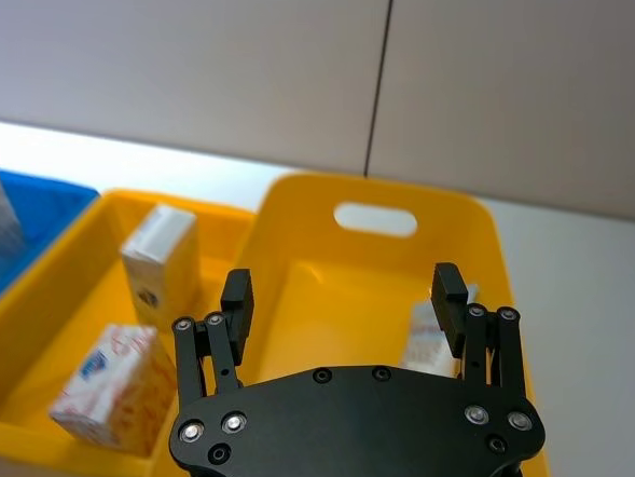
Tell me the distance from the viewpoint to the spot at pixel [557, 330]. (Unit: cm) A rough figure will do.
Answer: Its depth is about 42 centimeters.
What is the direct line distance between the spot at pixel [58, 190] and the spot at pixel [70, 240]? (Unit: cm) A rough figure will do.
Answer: That's roughly 7 centimeters.
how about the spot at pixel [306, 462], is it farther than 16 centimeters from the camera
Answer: No.
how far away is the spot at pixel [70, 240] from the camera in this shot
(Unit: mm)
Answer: Its depth is about 384 millimeters.
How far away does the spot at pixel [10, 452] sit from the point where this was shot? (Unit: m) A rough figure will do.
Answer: Roughly 0.24 meters.
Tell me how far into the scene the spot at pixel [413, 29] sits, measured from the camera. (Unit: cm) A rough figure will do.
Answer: It's roughly 43 centimeters from the lens.
